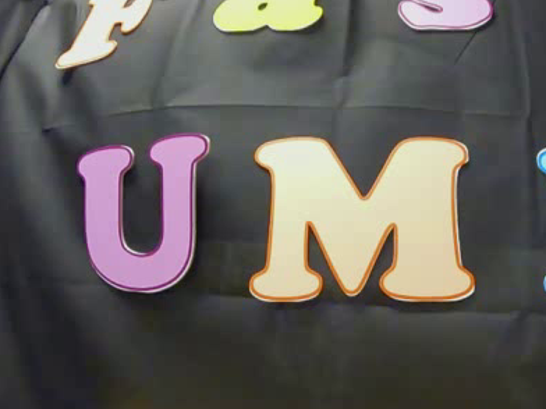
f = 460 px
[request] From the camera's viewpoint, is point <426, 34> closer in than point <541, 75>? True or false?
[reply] false
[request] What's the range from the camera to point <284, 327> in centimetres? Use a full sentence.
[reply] From the viewpoint of this photo, point <284, 327> is 70.5 centimeters away.
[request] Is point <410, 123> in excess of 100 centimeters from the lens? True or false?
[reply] false
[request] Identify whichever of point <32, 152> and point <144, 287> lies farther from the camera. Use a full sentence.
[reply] Of the two, point <32, 152> and point <144, 287>, the farther is point <32, 152>.
